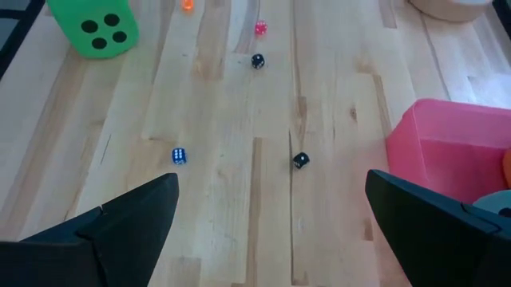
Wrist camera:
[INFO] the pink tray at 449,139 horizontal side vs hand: Right
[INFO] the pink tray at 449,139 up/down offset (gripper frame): 5 centimetres down
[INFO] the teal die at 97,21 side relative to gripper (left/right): Left
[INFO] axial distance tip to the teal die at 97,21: 23 centimetres
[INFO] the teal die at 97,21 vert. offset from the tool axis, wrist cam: 8 centimetres up
